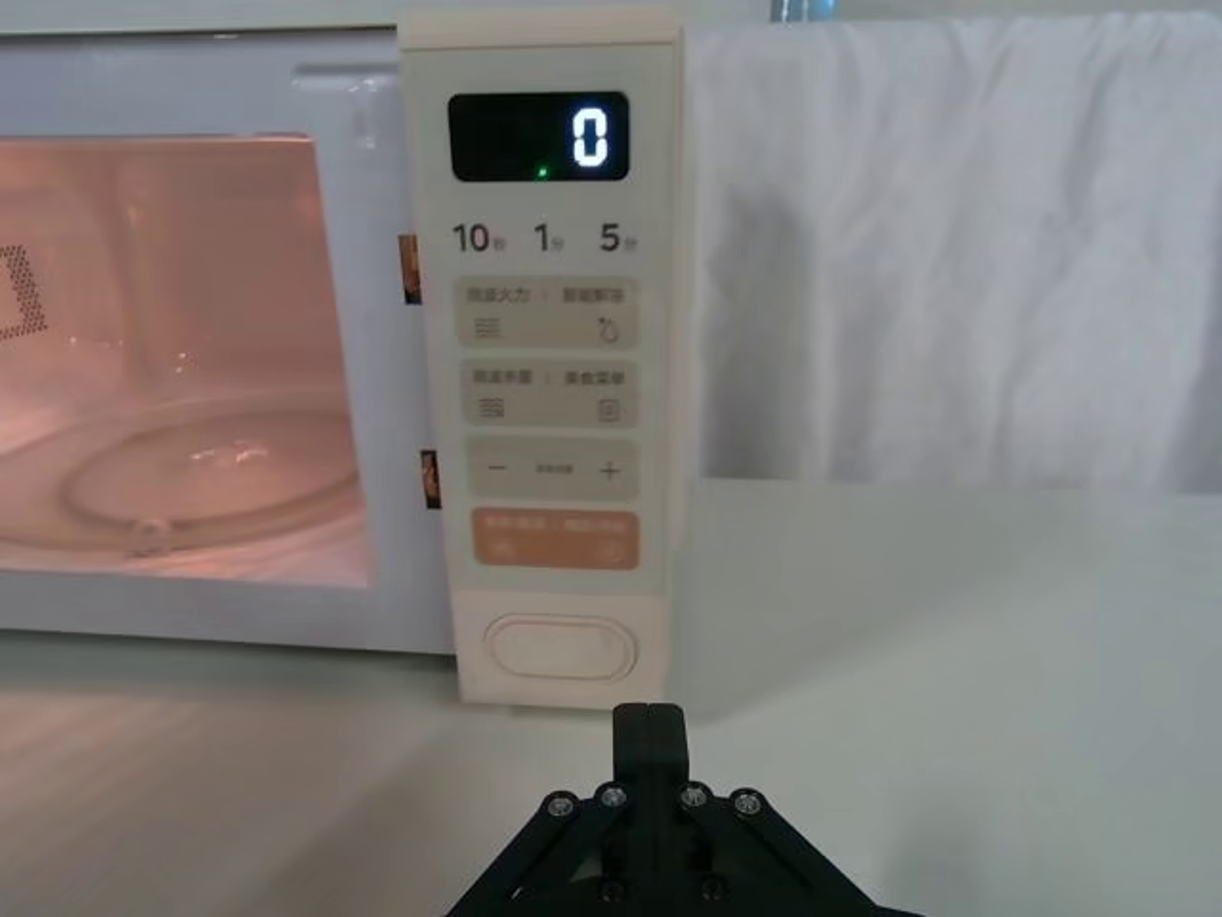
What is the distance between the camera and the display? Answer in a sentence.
The display appears at a camera distance of 217 millimeters.
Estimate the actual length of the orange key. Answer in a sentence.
The overall length of the orange key works out to 59 millimeters.
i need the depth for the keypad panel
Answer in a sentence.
The keypad panel sits 284 millimeters from the camera.
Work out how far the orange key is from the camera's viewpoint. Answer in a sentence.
The camera is separated from the orange key by 266 millimeters.
